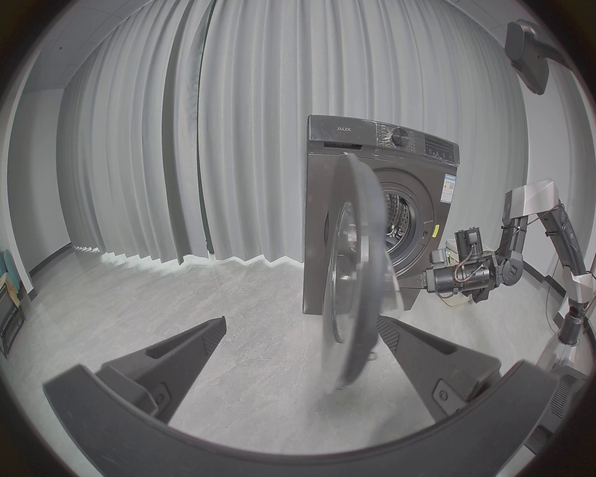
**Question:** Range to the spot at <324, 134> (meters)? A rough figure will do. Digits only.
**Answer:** 0.44

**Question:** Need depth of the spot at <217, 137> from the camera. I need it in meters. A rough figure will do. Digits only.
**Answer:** 0.89

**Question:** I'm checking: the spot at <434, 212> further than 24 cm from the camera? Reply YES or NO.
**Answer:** YES

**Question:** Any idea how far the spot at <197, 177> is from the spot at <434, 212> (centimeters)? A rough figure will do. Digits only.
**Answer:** 132

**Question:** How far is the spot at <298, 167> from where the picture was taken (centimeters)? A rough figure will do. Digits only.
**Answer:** 95

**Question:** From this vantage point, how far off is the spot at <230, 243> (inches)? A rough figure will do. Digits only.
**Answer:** 47

